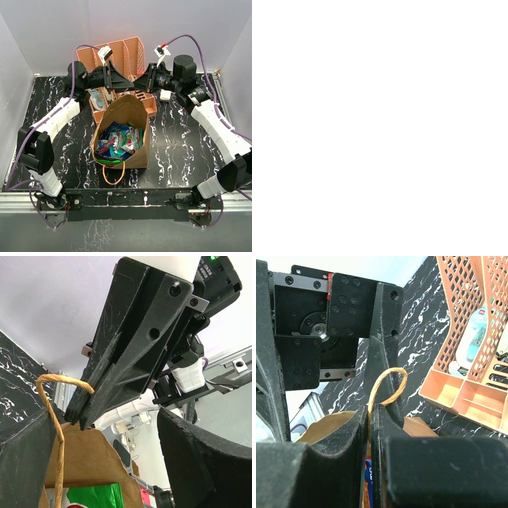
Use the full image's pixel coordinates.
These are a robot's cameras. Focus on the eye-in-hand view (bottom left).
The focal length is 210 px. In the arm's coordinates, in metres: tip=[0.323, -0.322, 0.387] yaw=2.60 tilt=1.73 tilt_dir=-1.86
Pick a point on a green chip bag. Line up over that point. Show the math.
Green chip bag: at (96, 495)
Spot straight below the gripper: (106, 409)
Offset right in the picture ≈ 0.184 m (measured parallel to the ground, though from here the point appears left of the landing spot)
Offset up in the picture ≈ 0.062 m (measured parallel to the ground, though from here the point appears below the landing spot)
Picture right, in the arm's axes = (cos(yaw), sin(yaw)) = (cos(2.60), sin(2.60)) = (-0.857, 0.516)
Picture up, in the arm's axes = (-sin(yaw), cos(yaw)) = (-0.516, -0.857)
Move = offset right · picture right + offset up · picture up = 0.184 · (-0.857, 0.516) + 0.062 · (-0.516, -0.857) = (-0.190, 0.042) m
Target = tip + move = (0.323, -0.322) + (-0.190, 0.042) = (0.133, -0.280) m
Length of the move = √((-0.190)² + 0.042²) = 0.195 m
Lined up before the move (within 0.02 m)? 0.195 ≥ 0.02, so no
